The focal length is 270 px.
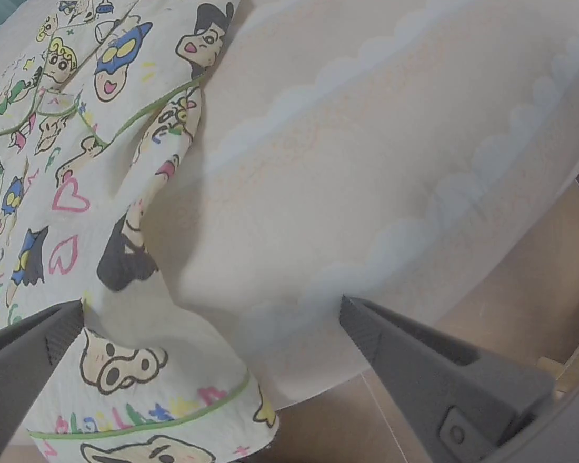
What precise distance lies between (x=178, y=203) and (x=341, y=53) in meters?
0.11

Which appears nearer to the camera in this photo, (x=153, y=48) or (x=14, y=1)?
(x=153, y=48)

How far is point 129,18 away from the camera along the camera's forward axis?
14.8 centimetres

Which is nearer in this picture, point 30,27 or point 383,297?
point 383,297

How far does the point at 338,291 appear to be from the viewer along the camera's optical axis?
0.10m

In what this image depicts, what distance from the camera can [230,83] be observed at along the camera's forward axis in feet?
0.40

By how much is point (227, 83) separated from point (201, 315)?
0.11 meters

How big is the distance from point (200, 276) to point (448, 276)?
9.5 cm

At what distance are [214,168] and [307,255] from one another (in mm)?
52

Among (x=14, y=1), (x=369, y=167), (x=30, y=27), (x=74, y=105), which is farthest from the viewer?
(x=14, y=1)

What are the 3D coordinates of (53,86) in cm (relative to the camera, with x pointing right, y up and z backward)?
(-20.2, 12.2, -15.6)

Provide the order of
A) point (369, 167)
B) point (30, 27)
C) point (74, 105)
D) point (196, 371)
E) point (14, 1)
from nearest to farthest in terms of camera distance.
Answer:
point (196, 371)
point (369, 167)
point (74, 105)
point (30, 27)
point (14, 1)

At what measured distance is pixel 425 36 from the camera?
0.11 metres

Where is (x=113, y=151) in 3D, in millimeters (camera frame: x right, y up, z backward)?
(-80, 35, -103)

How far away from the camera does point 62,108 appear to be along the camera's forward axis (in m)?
0.13

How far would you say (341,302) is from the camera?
4.01 inches

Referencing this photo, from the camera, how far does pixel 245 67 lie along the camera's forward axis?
0.404ft

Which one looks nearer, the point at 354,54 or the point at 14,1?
the point at 354,54

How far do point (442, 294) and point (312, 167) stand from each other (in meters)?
0.07

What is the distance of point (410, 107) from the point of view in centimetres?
10.8

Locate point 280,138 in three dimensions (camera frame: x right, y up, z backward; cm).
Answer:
(-0.3, 3.8, -11.1)

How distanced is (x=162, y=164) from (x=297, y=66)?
0.266ft

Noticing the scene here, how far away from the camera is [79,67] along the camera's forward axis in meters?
0.17
